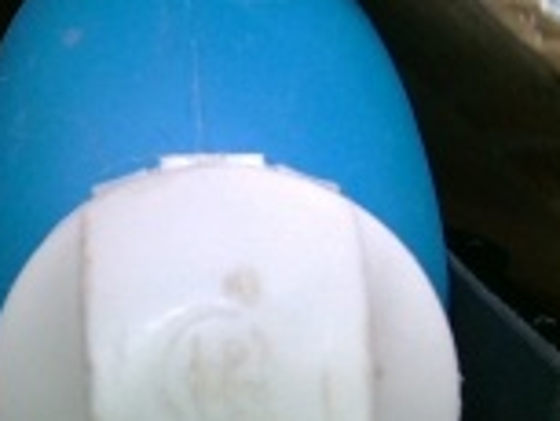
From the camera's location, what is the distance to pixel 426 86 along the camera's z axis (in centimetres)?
11.6

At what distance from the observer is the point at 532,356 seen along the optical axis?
0.275 feet

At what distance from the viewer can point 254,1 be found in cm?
8.3

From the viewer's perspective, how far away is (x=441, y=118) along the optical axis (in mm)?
126

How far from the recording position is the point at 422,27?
0.085m

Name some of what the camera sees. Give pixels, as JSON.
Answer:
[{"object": "white cap", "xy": [203, 320]}]

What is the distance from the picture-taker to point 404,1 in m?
0.083
